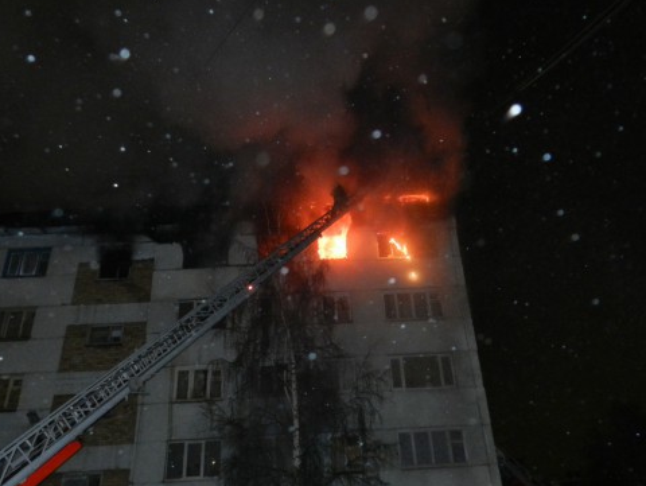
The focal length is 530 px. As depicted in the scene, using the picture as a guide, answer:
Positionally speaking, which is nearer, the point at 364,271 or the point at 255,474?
the point at 255,474

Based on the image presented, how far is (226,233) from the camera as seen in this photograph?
69.3 ft

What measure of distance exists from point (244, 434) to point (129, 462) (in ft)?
14.4

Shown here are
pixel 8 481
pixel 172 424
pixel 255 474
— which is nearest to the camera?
pixel 8 481

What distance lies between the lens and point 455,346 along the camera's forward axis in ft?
62.7

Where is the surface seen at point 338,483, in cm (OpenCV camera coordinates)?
(49, 752, 1627)

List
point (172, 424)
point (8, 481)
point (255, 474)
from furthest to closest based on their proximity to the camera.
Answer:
point (172, 424) → point (255, 474) → point (8, 481)

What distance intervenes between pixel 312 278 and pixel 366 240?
3473 mm

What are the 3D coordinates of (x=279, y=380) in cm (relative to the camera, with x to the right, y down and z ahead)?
(-146, 461, 1761)

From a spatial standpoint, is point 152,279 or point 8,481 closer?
point 8,481

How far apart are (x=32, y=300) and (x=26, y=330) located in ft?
3.89

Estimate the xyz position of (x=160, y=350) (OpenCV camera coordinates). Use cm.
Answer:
(-373, 248, 1211)

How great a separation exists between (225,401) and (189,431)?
1.53m

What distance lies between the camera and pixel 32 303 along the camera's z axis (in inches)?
794

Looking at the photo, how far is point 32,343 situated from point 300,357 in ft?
33.3

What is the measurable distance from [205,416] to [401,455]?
6774 millimetres

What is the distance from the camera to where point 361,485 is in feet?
52.6

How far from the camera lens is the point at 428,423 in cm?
1791

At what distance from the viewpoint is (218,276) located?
2043 centimetres

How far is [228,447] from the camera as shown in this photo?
56.6 ft

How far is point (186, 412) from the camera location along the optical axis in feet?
59.6

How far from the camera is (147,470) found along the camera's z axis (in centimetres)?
1724
